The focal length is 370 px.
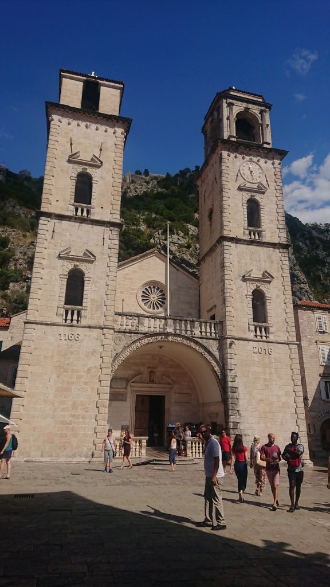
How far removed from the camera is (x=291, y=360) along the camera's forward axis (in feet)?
56.2

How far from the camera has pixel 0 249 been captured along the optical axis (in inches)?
2083

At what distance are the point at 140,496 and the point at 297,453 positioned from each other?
3397 millimetres

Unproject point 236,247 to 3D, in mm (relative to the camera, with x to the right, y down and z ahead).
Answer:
(3545, -2292, 18547)

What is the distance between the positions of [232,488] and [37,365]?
8.32 meters

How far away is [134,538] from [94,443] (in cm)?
926

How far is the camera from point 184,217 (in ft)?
196

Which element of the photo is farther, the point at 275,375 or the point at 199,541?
the point at 275,375

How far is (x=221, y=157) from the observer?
19859 mm

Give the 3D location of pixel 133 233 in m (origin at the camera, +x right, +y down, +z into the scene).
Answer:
(-4.56, -8.83, 54.53)

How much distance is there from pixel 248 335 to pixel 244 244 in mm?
4659

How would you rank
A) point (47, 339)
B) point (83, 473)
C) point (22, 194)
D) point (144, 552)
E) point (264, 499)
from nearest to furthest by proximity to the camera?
point (144, 552)
point (264, 499)
point (83, 473)
point (47, 339)
point (22, 194)

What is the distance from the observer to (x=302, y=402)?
16.6 m

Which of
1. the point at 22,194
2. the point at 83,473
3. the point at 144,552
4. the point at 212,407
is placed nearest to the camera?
the point at 144,552

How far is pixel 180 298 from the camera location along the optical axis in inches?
822

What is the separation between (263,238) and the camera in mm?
19266

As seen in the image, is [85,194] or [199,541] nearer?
[199,541]

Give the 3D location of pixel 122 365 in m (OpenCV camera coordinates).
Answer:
(-2.10, 3.53, 18.33)

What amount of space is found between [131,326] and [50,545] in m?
11.6

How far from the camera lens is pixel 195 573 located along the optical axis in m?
3.92

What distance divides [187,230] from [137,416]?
39255 millimetres

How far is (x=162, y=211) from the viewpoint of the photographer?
202ft

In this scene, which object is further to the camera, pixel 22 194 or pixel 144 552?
pixel 22 194
